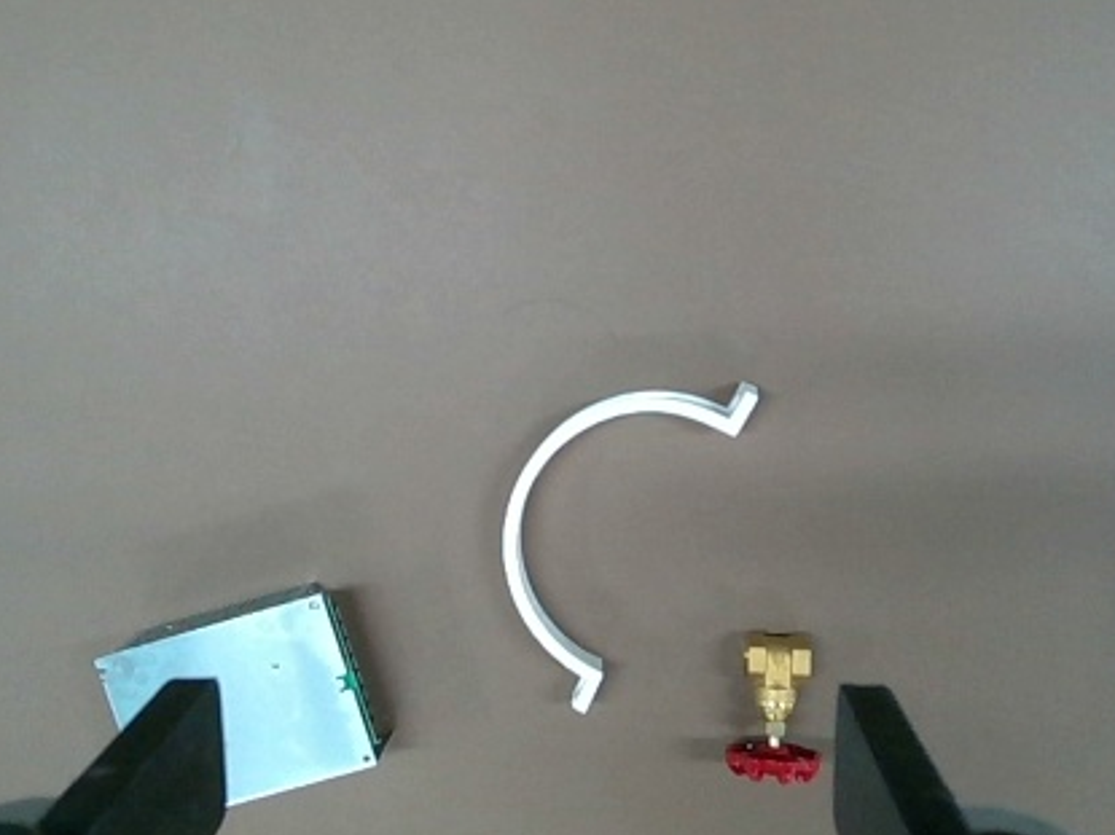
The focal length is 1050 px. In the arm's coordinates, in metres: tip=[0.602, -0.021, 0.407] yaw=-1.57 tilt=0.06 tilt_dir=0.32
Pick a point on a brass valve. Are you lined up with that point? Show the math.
Brass valve: pixel (780, 659)
Where the gripper would land: (591, 435)
Offset right in the image: about 0.100 m
Offset up in the image: about -0.120 m
Image right, in the arm's axes = (cos(yaw), sin(yaw)) = (cos(-1.57), sin(-1.57)) = (0.001, -1.000)
Image up, in the arm's axes = (-sin(yaw), cos(yaw)) = (1.000, 0.001)
Move = offset right * image right + offset up * image up = 0.100 * (0.001, -1.000) + (-0.120) * (1.000, 0.001) = (-0.120, -0.100) m
Goal = tip + move = (0.602, -0.021) + (-0.120, -0.100) = (0.482, -0.121) m
Length of the move = sqrt((-0.120)^2 + (-0.100)^2) = 0.156 m
Lined up (within 0.02 m)? 0.156 >= 0.02, so no
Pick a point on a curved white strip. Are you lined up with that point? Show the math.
Curved white strip: pixel (726, 417)
Where the gripper would land: (591, 435)
Offset right in the image: about 0.072 m
Offset up in the image: about 0.011 m
Image right, in the arm's axes = (cos(yaw), sin(yaw)) = (cos(-1.57), sin(-1.57)) = (0.001, -1.000)
Image up, in the arm's axes = (-sin(yaw), cos(yaw)) = (1.000, 0.001)
Move = offset right * image right + offset up * image up = 0.072 * (0.001, -1.000) + 0.011 * (1.000, 0.001) = (0.011, -0.072) m
Goal = tip + move = (0.602, -0.021) + (0.011, -0.072) = (0.613, -0.093) m
Length of the move = sqrt(0.011^2 + (-0.072)^2) = 0.073 m
Lined up (within 0.02 m)? 0.073 >= 0.02, so no
